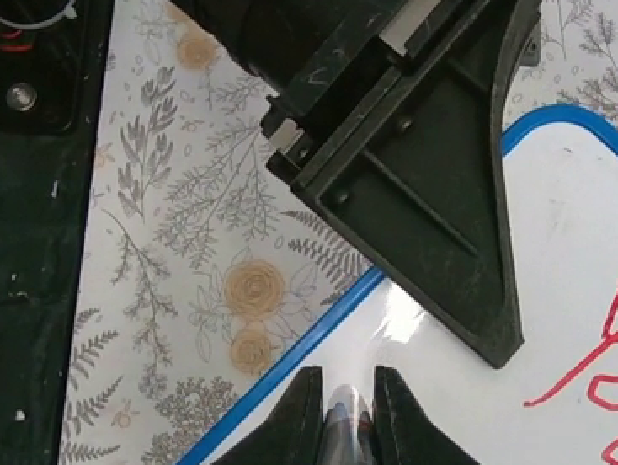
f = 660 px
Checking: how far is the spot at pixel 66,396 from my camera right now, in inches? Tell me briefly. 16.7 inches.
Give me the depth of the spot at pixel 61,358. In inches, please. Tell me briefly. Roughly 17.0 inches.
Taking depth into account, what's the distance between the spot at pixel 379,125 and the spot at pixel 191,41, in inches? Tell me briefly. They're about 12.7 inches apart.
